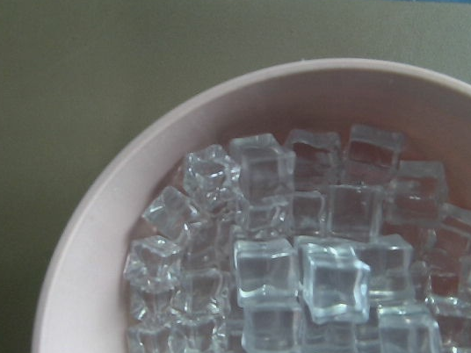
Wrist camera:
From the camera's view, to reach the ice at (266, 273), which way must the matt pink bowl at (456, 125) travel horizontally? left
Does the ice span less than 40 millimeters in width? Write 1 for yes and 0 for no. 1
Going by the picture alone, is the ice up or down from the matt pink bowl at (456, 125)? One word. down
